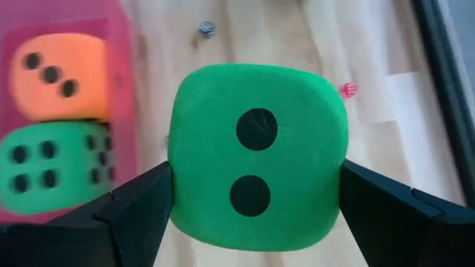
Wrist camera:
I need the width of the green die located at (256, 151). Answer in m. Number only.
0.071
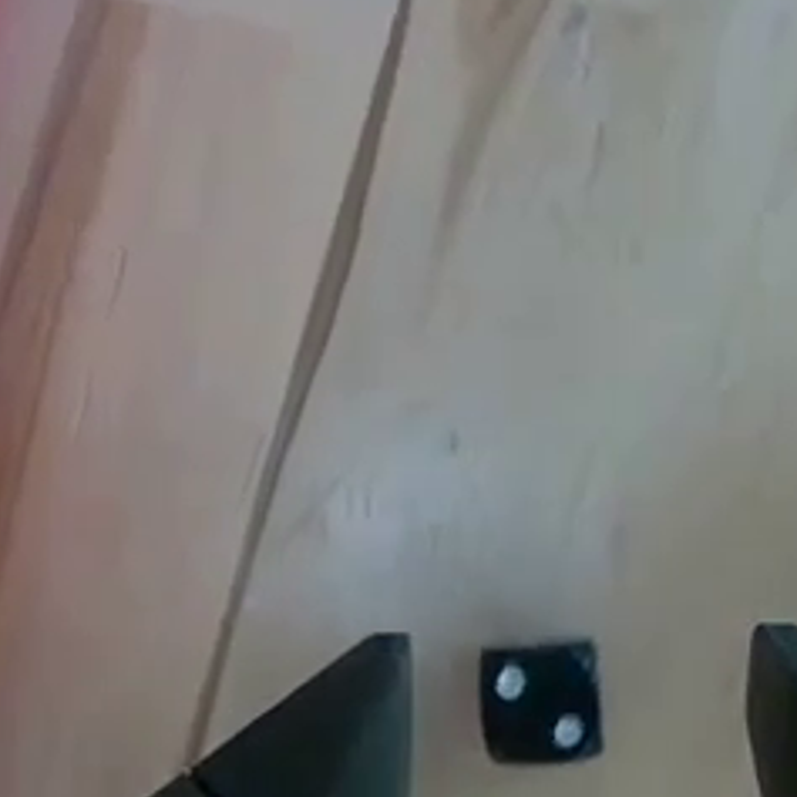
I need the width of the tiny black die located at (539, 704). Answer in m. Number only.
0.013
